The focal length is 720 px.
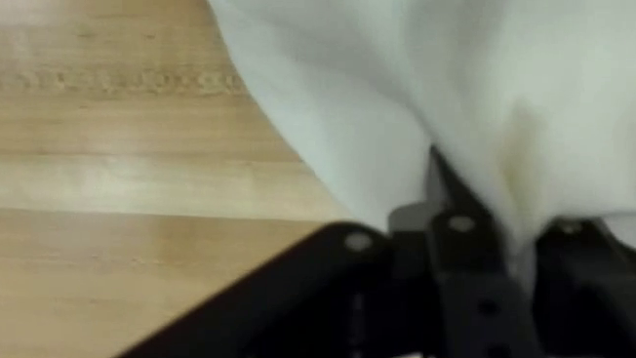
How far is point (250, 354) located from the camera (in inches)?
3.77

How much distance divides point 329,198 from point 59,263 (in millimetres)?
122

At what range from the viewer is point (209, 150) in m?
0.258

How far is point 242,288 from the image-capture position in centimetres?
10.8

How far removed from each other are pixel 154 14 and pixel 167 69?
20 millimetres

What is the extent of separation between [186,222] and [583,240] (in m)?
0.185

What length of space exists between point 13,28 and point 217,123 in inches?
2.96

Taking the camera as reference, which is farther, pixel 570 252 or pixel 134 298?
pixel 134 298

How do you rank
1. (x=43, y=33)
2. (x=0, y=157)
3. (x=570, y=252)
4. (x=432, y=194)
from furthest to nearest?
(x=0, y=157) → (x=43, y=33) → (x=432, y=194) → (x=570, y=252)

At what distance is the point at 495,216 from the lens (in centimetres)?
14.4

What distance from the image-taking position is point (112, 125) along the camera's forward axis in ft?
0.850

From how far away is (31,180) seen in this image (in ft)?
0.921

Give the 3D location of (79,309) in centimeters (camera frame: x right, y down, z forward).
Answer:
(-10.2, 5.6, 31.9)

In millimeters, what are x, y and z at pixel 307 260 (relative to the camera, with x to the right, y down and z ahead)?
(-2, 13, 115)

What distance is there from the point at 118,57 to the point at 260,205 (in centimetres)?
7.4

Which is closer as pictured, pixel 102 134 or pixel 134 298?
pixel 102 134

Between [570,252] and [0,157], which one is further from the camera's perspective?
[0,157]

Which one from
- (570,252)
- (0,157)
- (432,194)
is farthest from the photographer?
(0,157)

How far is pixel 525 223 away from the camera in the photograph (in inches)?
5.28

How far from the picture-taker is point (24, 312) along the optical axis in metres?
0.326

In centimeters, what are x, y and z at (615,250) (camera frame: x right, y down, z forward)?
(5.0, 1.2, 12.0)

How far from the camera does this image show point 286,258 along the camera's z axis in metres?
0.116
